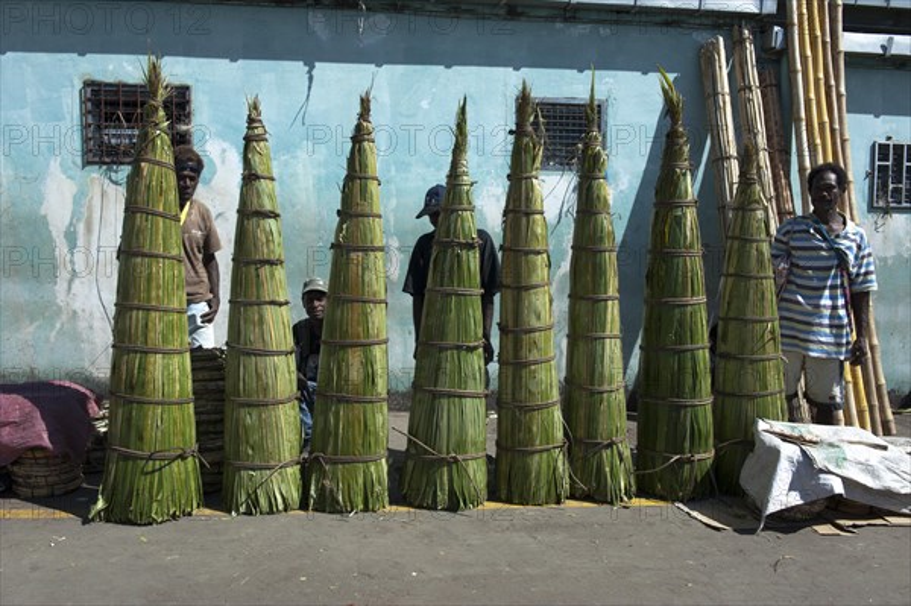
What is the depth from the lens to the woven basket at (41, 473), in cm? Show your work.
Opposite edges: (8, 472), (82, 472)
Physical size across the line of sight ≈ 39.0 cm
Size in the image = 82 - 8 = 74 px
Focal length ≈ 890 px
Distance = focal length · physical size / size in the image = 890 · 39.0 / 74 = 469.1 cm
